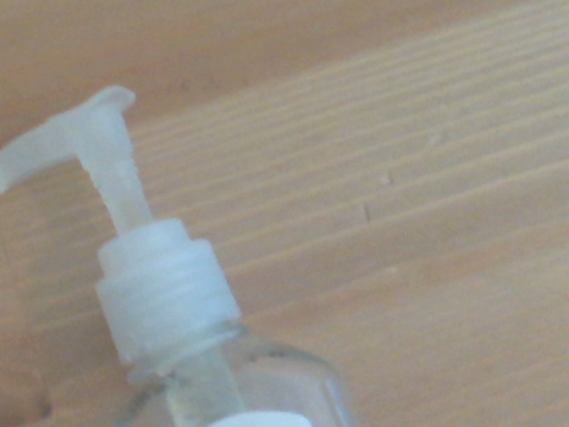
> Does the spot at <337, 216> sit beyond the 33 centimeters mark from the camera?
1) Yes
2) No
2
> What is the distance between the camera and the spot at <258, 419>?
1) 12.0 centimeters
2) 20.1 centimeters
2
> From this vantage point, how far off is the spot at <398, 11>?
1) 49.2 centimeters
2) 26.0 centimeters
2
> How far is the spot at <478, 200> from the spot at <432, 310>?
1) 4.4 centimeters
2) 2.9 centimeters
2
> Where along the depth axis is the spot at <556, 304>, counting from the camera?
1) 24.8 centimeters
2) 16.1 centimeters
1
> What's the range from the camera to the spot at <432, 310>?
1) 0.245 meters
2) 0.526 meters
1
